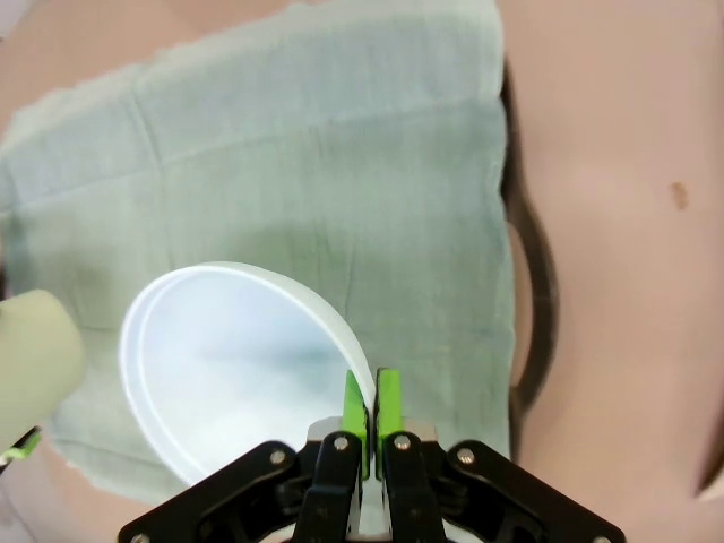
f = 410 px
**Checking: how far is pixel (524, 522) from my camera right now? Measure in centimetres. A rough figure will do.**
8

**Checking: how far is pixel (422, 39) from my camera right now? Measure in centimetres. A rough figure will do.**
17

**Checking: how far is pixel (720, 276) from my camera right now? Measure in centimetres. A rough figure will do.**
18

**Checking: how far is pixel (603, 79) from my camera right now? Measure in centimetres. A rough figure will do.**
17

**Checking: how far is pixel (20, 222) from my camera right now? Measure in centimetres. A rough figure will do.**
26

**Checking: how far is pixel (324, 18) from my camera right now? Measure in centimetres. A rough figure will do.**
18

